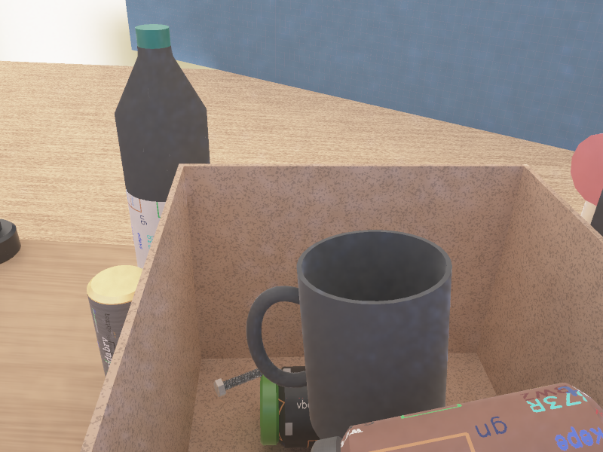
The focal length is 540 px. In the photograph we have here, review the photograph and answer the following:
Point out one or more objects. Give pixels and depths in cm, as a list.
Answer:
- bolt (235, 381): 44.0 cm
- mug (362, 337): 29.0 cm

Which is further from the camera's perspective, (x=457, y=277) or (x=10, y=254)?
(x=10, y=254)

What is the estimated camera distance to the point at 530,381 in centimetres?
45.5

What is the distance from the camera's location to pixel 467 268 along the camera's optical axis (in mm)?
515

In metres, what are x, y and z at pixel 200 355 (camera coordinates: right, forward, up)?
(-0.103, 0.550, -0.133)

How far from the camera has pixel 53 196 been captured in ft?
8.81

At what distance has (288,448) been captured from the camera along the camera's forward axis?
0.46m

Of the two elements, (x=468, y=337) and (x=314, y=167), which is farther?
(x=468, y=337)

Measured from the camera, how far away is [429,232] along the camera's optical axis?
0.49m

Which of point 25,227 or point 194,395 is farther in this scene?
point 25,227

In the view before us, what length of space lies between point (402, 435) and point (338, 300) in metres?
0.07

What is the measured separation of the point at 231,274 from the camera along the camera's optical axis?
1.650ft

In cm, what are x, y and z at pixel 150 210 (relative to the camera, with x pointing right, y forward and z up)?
(-15.0, 53.3, 1.5)

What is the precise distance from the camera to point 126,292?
1.427ft

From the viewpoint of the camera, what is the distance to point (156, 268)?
333mm

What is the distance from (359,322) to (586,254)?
0.19 meters

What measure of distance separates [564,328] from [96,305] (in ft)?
1.20

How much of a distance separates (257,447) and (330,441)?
0.749 ft
